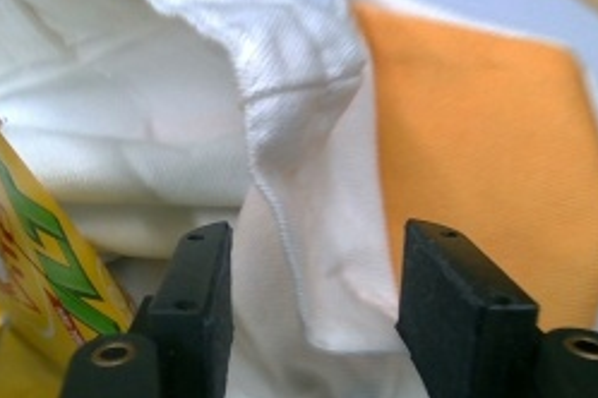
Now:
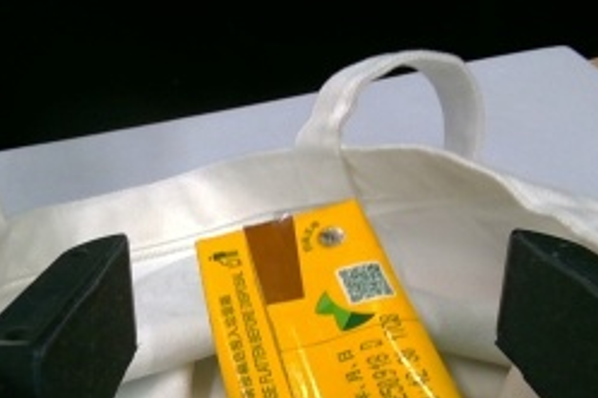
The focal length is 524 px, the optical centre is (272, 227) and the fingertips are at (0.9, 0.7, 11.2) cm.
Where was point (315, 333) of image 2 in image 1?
out of view
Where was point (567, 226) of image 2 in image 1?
[194, 25]
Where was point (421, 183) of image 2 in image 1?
[103, 7]
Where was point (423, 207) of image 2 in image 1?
[132, 41]
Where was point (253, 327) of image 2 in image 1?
out of view
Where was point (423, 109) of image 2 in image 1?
out of view
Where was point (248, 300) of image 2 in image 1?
out of view
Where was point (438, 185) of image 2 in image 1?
[120, 6]
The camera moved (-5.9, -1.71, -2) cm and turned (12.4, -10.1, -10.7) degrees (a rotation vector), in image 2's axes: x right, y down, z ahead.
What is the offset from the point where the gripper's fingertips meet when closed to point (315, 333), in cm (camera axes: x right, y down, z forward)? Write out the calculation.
Same point in image 1: out of view, so can't triangulate
Depth ≈ 9.8 cm
Right of the camera = (x - centre x) · depth / focal length = (315 - 272) · 9.8 / 524 = 0.8 cm
Down from the camera = (y - centre y) · depth / focal length = (333 - 227) · 9.8 / 524 = 2.0 cm
Offset = (right, down, depth) - fingertips = (0.8, 2.0, 9.8) - (0.9, 0.7, 11.2) = (-0.1, 1.3, -1.4) cm
Between the fingers? yes
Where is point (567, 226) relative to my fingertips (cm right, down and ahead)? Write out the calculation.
Same point in image 1: (194, 25)
Lens distortion: small
With the camera's turn undone = (194, 25) rotated by (-12.4, 10.1, 10.7) degrees = (315, 146)
Shift in x = 315 - 567 = -252 px
Pixels from centre = 315 - 272 = 43 px
Depth = (focal length · move right - pixels from centre · move ahead) / shift = (524 · (-5.9) - 43 · (-2)) / (-252) = (-3091.6 - (-86)) / (-252) = -3005.6 / (-252) = 11.9 cm
Right of the camera = (x - centre x) · depth / focal length = (567 - 272) · 11.9 / 524 = 6.7 cm
Down from the camera = (y - centre y) · depth / focal length = (226 - 227) · 11.9 / 524 = 0.0 cm
Offset = (right, down, depth) - fingertips = (6.7, 0.0, 11.9) - (0.9, 0.7, 11.2) = (5.8, -0.7, 0.7) cm
Between the fingers? no
